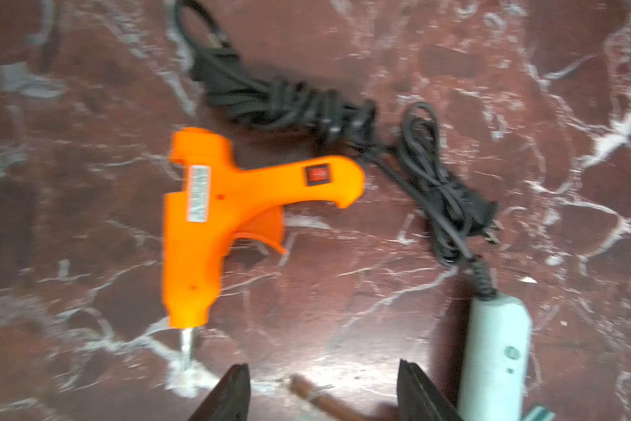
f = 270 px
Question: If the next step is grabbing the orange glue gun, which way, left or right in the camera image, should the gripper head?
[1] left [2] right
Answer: [1] left

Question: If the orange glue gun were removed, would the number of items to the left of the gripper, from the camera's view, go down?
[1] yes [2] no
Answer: [1] yes

